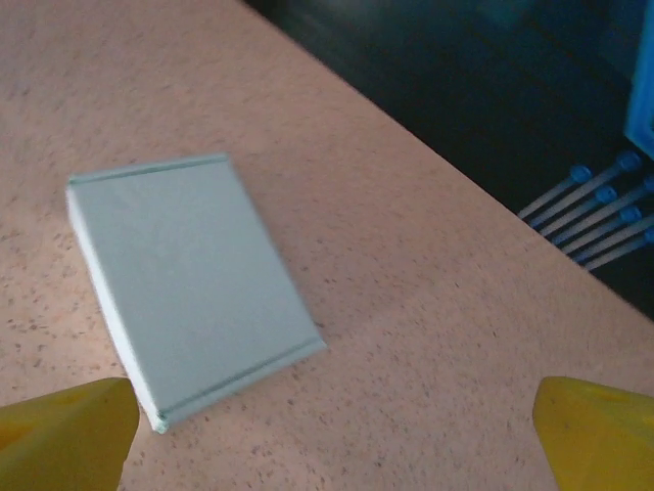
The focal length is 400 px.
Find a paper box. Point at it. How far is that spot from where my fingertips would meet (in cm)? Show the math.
Where the fingertips would meet: at (334, 398), depth ≈ 9.3 cm
Paper box: at (189, 281), depth ≈ 23.1 cm
Ahead = object depth - fingertip depth = 23.1 - 9.3 = 13.8 cm
Right of the fingertips ≈ -8.2 cm
Down from the fingertips ≈ -1.6 cm
Distance = √(ahead² + right² + down²) = √(13.8² + (-8.2)² + (-1.6)²) = 16.1 cm
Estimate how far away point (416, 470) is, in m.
0.28
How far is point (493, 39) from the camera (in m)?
0.38
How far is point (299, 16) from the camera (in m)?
0.45
